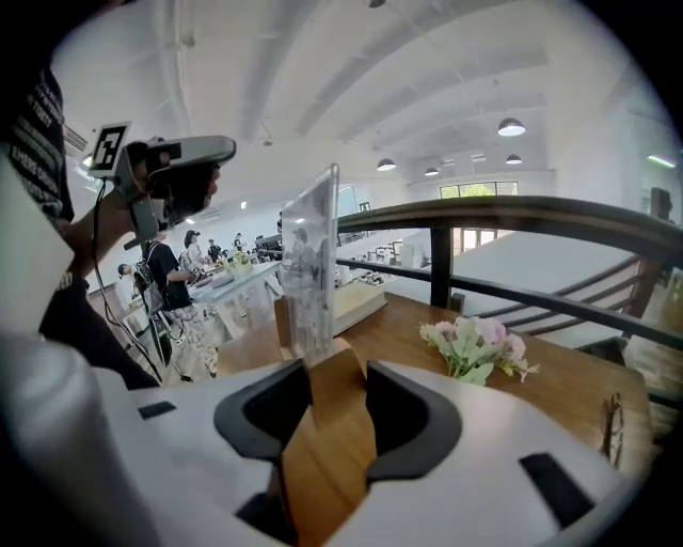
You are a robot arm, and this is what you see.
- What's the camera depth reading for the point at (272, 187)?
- 3.82 meters
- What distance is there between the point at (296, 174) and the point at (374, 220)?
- 4.57 meters
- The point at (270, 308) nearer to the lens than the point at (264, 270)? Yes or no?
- No
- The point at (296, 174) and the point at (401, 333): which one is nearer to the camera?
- The point at (401, 333)
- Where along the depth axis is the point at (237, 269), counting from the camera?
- 1.44 meters
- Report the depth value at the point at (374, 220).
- 0.56 meters
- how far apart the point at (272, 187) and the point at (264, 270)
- 3.63 meters
